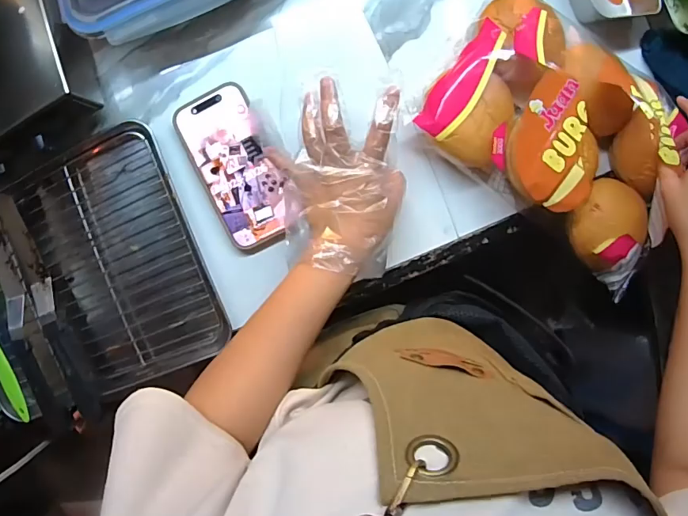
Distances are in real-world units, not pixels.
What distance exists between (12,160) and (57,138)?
0.055 metres

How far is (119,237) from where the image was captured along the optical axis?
458mm

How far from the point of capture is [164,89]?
439mm

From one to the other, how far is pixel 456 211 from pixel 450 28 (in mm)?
181

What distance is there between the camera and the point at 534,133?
0.401m

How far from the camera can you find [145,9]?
1.184ft

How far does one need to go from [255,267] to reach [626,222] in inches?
14.50

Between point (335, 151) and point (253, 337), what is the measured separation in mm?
155

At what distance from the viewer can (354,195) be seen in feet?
1.243

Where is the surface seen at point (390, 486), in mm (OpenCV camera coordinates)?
(23, 105, 207)

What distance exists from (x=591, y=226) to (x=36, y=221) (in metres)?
0.586

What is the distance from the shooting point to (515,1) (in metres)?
0.402

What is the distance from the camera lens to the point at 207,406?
1.115 feet

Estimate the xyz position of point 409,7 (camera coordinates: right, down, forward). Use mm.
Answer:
(70, -250, 442)

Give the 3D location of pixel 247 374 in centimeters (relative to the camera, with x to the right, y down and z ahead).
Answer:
(-7.0, 8.6, 35.0)

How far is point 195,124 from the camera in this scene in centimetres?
43.4

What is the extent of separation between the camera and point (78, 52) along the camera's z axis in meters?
0.416
